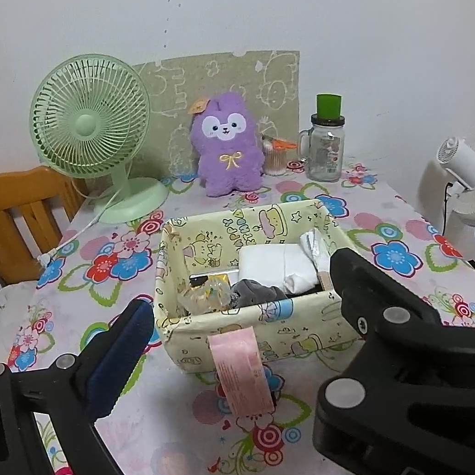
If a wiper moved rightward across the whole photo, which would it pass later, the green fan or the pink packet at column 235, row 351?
The pink packet.

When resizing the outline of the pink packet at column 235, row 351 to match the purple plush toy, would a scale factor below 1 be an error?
Yes.

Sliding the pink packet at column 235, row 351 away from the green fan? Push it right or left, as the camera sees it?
Right.

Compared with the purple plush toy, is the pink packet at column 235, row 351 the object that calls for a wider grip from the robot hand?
No.

